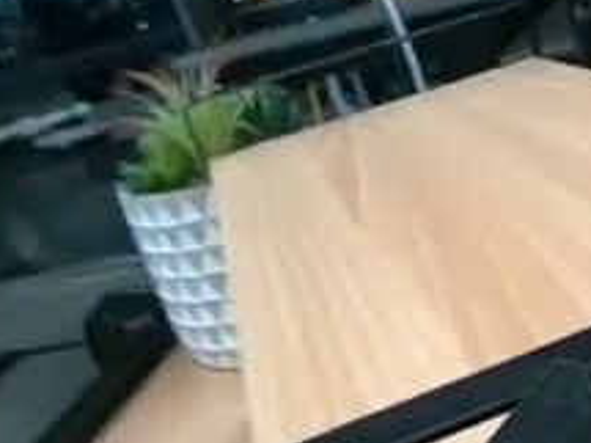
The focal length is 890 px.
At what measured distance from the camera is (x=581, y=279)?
0.740 feet

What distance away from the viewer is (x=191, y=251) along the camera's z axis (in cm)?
59.0

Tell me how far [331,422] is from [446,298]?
56 millimetres

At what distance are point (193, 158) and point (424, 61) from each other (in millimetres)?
550

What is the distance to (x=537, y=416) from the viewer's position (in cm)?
8.1

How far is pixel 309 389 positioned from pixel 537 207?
10.8 centimetres

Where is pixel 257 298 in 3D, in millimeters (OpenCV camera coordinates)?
(-11, 25, 294)

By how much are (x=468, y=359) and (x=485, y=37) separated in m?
0.890

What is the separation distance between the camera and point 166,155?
0.579 meters

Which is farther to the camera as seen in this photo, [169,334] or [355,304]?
[169,334]

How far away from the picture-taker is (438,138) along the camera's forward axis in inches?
16.07

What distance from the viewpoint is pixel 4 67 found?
9.425ft

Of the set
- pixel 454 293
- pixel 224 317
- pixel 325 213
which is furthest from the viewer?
pixel 224 317

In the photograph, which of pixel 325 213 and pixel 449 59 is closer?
pixel 325 213

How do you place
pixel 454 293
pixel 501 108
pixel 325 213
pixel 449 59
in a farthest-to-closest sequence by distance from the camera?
pixel 449 59
pixel 501 108
pixel 325 213
pixel 454 293

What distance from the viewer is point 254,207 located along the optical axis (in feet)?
1.308

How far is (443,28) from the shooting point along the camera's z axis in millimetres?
1041

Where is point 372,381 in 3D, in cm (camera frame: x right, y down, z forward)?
(1.9, 3.9, 21.6)

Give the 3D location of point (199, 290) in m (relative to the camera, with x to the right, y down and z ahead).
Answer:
(-0.059, 0.045, 0.601)

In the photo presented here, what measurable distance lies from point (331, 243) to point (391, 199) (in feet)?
0.120

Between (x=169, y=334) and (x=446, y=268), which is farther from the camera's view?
(x=169, y=334)

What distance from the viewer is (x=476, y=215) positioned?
29.7 centimetres

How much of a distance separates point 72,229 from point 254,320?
289.0 centimetres
